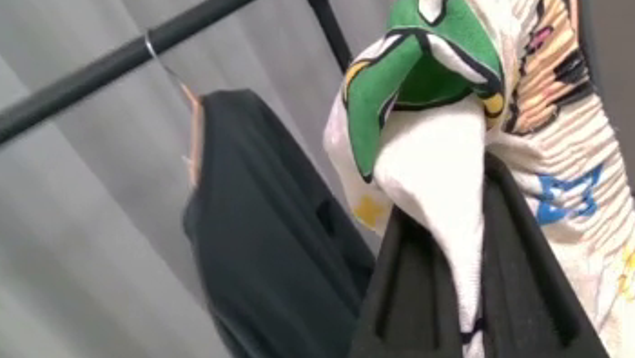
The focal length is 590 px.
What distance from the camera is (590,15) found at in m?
1.62

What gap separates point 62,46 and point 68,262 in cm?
39.7

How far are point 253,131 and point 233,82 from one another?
53.6cm

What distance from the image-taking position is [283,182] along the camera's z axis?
0.75m

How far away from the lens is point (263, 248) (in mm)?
638

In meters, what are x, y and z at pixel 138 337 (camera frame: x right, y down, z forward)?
(-0.360, 0.327, 1.269)

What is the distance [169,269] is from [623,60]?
4.465 feet

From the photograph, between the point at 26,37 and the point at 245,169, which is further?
the point at 26,37

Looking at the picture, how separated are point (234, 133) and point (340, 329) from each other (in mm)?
264

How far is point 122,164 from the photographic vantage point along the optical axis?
3.934ft

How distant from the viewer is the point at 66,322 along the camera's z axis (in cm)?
118.4

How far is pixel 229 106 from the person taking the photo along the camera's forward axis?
28.02 inches

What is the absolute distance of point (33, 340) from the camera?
1.16 metres

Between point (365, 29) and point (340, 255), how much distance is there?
706 millimetres

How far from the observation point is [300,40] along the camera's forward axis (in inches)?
52.22

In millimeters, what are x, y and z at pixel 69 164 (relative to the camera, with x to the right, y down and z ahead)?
(-444, -25, 1146)

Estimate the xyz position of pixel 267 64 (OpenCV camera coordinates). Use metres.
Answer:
(-0.100, -0.241, 1.284)

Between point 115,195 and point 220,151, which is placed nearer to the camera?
point 220,151

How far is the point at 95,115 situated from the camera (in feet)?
3.78

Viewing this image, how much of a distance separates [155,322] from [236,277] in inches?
30.97
